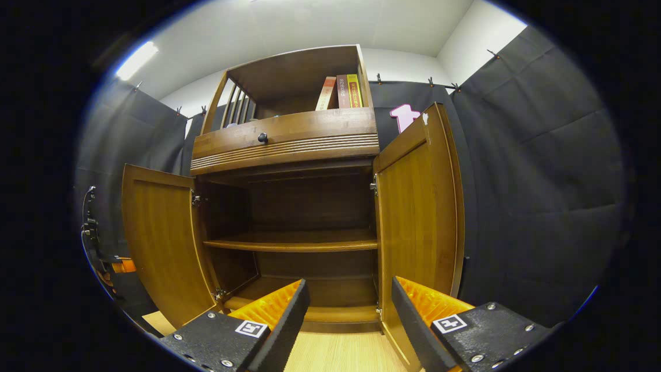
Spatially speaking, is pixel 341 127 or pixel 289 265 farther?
pixel 289 265

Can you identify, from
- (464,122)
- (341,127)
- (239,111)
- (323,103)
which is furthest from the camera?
(464,122)

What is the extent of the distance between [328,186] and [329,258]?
411mm

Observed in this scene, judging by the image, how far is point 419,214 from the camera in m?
0.23

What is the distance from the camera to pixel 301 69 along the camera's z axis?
725 millimetres

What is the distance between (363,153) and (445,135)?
0.969ft

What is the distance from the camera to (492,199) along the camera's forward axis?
0.72 meters

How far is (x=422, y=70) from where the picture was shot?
1.57m

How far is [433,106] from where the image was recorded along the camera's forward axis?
164 mm

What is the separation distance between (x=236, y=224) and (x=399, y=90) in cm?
136.8

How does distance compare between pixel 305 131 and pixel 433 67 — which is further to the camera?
pixel 433 67

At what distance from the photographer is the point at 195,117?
3.821 feet

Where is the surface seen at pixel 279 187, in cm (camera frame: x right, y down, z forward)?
(-26.1, 0.7, 93.0)

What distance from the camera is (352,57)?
2.095 feet

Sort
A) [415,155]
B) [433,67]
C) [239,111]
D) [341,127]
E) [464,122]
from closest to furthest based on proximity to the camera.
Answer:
[415,155] → [341,127] → [239,111] → [464,122] → [433,67]

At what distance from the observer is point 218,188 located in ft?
2.17

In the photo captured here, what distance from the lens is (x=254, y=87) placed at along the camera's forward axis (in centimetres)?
82.9

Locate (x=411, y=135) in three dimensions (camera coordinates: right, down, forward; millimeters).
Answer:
(110, -81, 231)

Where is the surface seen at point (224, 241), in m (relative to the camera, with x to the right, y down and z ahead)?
(-0.382, 0.218, 0.559)

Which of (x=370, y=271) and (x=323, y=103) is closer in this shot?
(x=323, y=103)

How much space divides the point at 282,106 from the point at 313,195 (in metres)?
0.62

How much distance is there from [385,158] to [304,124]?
256 mm

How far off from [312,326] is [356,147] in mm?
716
